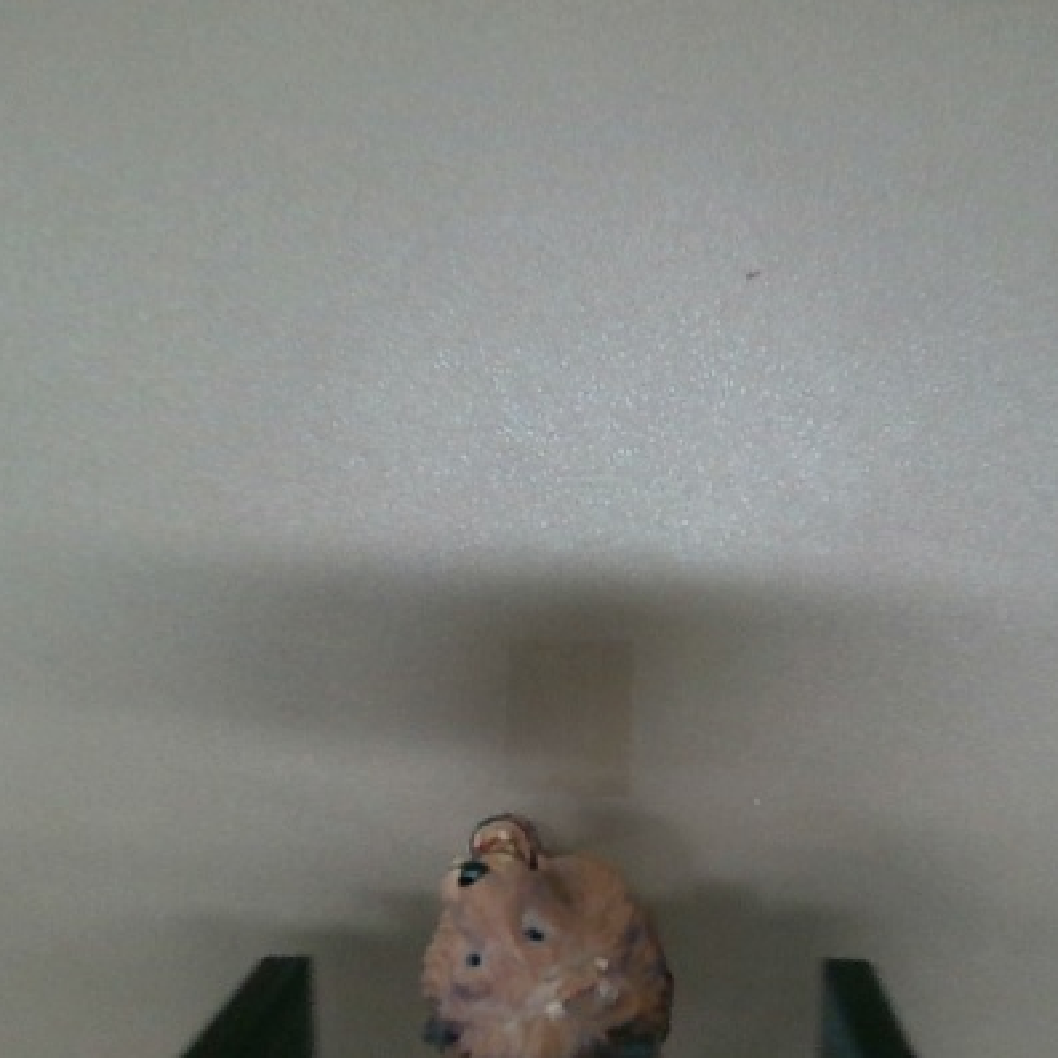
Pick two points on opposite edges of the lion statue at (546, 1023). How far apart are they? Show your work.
Real span ~ 3.1 cm
Opposite edges: (427, 1023), (670, 1023)
Apparent span = 670 - 427 = 243 px
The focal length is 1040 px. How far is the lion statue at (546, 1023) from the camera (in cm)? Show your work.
Depth = focal length * real span / apparent span = 1040 * 3.1 / 243 = 13.3 cm
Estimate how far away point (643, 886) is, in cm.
19.6
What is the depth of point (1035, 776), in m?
0.195
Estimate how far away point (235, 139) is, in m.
0.183
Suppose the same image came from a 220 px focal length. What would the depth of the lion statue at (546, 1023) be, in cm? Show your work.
Depth = focal length * real span / apparent span = 220 * 3.1 / 243 = 2.8 cm
